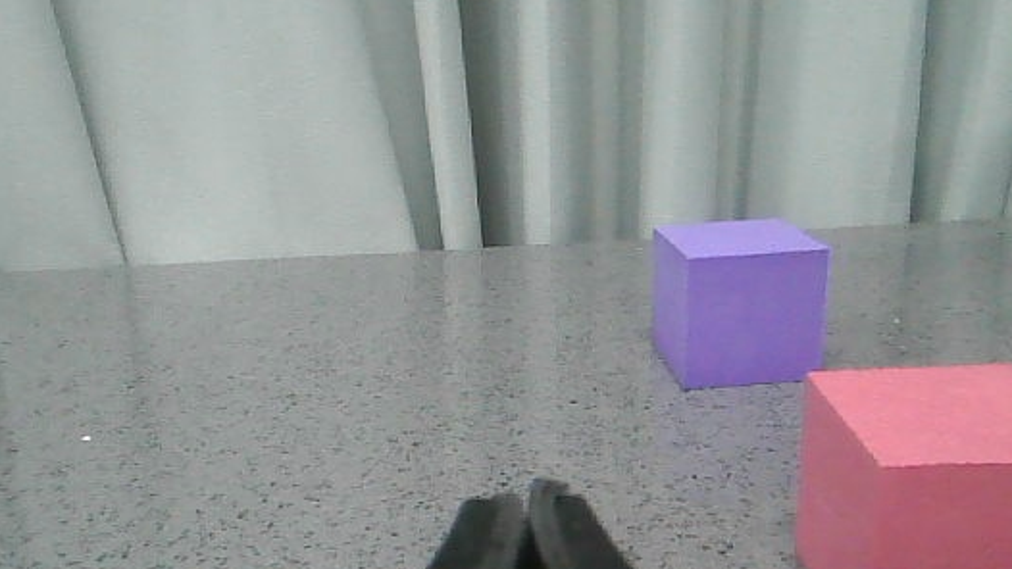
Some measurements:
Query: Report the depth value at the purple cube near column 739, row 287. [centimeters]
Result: 39.7cm
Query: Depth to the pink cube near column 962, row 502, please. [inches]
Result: 8.7in
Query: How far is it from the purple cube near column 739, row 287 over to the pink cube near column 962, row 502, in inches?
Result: 7.3in
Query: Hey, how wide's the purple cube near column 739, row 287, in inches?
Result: 3.1in
